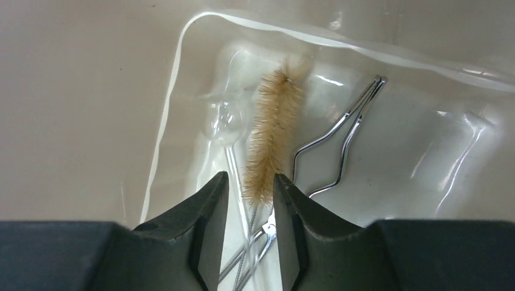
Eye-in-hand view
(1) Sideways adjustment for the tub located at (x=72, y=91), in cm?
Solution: 16.4 centimetres left
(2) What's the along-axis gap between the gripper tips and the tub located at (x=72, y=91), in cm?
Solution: ~10.9 centimetres
